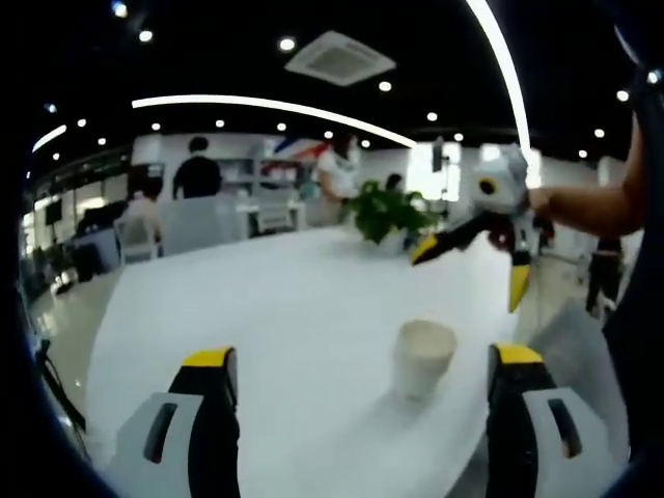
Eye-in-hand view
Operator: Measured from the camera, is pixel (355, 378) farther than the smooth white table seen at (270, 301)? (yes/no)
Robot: No
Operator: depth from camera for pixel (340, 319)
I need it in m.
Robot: 0.463
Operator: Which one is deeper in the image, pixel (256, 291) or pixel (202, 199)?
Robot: pixel (202, 199)
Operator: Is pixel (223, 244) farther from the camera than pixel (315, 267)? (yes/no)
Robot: Yes
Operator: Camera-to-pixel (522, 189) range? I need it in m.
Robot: 0.200
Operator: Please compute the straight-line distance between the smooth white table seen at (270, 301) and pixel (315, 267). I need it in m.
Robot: 0.273
